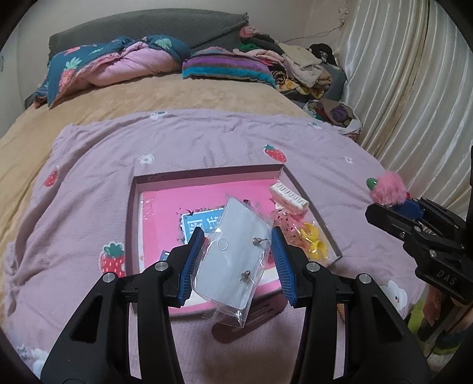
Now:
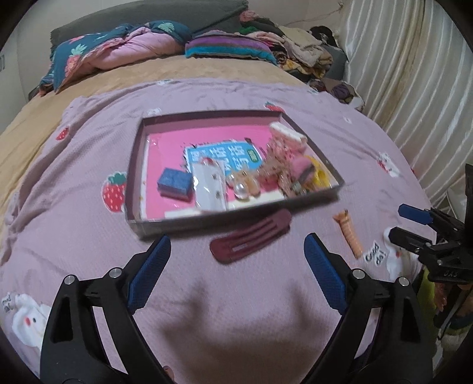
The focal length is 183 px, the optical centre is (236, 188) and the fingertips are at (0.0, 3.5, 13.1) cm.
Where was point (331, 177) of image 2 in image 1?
[329, 247]
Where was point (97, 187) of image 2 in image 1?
[94, 257]
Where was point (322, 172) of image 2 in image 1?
[320, 241]
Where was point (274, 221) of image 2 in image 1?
[271, 305]
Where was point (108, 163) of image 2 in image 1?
[103, 228]
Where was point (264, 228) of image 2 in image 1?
[261, 310]
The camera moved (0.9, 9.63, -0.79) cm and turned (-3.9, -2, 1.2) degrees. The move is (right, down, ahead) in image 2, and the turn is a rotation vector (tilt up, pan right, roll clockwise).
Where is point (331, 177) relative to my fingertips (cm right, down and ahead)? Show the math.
Match in image 1: (329, 247)
Lens distortion: too large to triangulate
Depth by eye ≈ 27.5 cm
Right of the camera ≈ 15.9 cm
Down from the camera ≈ -2.0 cm
Offset = (right, down, depth) − fingertips = (15.9, -2.0, 27.5) − (0.0, 3.5, 13.1) = (15.9, -5.5, 14.4) cm
Is that point where the fingertips would close? no
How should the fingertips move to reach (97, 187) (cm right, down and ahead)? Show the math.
Match in image 1: (94, 257)
Lens distortion: too large to triangulate
Depth by eye ≈ 21.8 cm
Right of the camera ≈ -21.2 cm
Down from the camera ≈ -0.2 cm
Offset = (right, down, depth) − fingertips = (-21.2, -0.2, 21.8) − (0.0, 3.5, 13.1) = (-21.2, -3.7, 8.7) cm
Is that point where the fingertips would close? no
